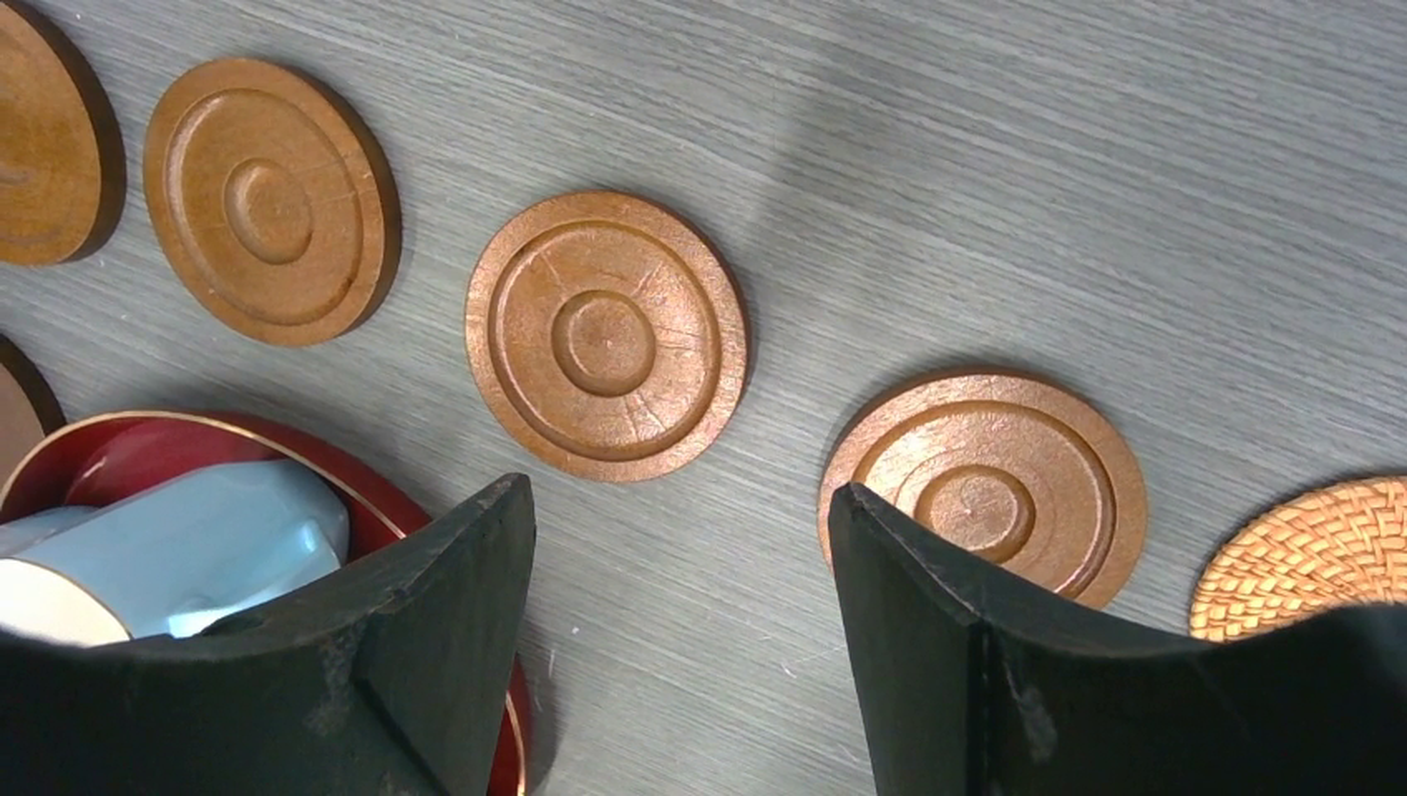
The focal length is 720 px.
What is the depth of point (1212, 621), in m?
0.250
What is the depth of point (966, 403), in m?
0.242
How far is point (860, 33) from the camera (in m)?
0.220
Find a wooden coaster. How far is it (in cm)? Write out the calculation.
Position in the image: (271, 189)
Edges: (205, 65), (339, 333)
Span in the image = √((339 - 205)² + (333 - 65)²) = 300 px
Real span ≈ 10.8 cm
Depth = focal length × real span / span in the image = 720 × 10.8 / 300 = 25.9 cm
